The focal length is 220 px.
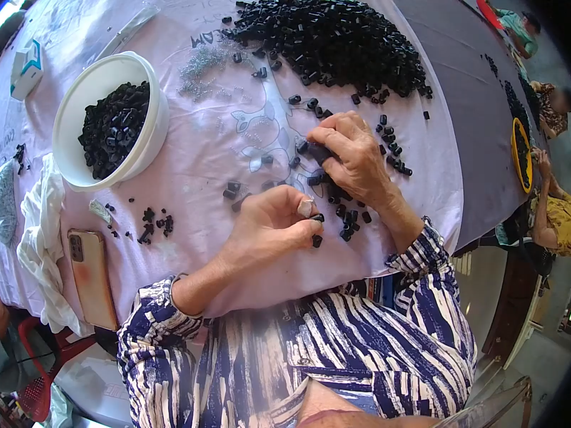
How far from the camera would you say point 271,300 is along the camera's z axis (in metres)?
0.283

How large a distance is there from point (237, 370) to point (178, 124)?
1.008ft

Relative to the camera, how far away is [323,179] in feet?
0.900

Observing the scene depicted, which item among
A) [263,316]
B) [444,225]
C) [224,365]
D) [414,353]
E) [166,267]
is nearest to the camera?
[414,353]

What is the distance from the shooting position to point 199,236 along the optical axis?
256 millimetres

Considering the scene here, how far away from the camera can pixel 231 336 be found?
266 mm

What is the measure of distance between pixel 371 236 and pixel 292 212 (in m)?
0.134

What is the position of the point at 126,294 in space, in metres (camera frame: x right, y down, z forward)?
(-0.228, 0.117, 0.240)

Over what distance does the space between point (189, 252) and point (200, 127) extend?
0.159m

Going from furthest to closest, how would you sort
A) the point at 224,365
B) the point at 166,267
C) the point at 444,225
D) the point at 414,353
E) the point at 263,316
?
the point at 444,225
the point at 263,316
the point at 166,267
the point at 224,365
the point at 414,353

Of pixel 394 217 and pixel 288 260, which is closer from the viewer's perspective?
pixel 394 217

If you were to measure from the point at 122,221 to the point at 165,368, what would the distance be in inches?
7.83

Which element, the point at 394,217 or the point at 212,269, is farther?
the point at 394,217

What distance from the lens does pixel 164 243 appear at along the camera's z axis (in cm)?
25.0

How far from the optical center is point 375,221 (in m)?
0.301

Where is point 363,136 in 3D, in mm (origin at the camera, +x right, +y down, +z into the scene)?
(87, -85, 223)

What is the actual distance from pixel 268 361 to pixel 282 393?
5.3cm

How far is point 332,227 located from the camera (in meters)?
0.284

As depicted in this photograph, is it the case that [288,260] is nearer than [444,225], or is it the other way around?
[288,260]

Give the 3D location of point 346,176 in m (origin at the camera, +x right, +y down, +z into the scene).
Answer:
(0.070, -0.043, 0.243)

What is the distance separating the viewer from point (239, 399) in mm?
165

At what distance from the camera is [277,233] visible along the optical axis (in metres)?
0.212

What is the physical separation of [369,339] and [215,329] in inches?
9.07
